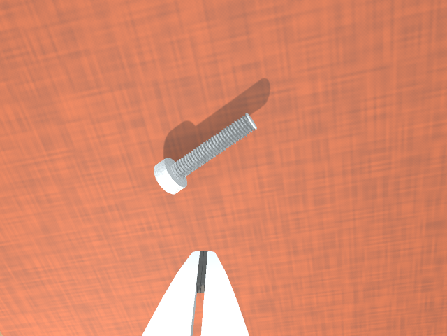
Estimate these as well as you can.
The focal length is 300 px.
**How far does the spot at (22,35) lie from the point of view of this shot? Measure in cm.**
23.7 cm

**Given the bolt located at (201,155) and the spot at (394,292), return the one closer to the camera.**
the bolt located at (201,155)

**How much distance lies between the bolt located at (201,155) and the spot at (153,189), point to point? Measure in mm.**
67 mm

